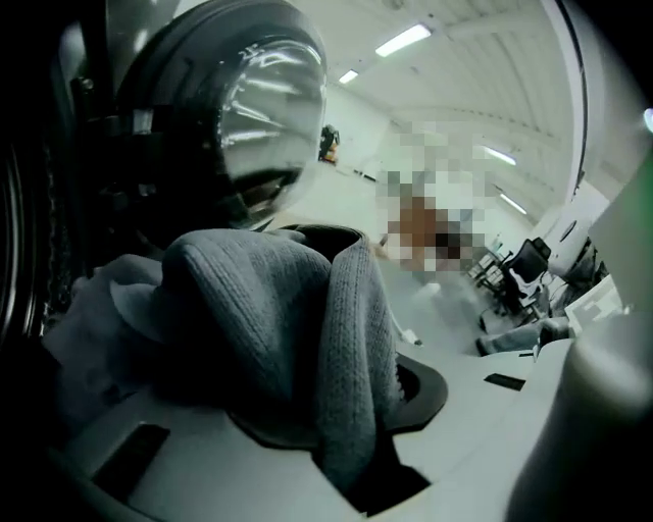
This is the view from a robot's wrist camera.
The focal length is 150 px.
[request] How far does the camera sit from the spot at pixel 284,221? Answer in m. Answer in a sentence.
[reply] That's 1.078 m.
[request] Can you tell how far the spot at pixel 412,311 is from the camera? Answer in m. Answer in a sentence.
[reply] I'd estimate 0.743 m.
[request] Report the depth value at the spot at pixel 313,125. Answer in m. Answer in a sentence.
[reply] It's about 0.279 m away.
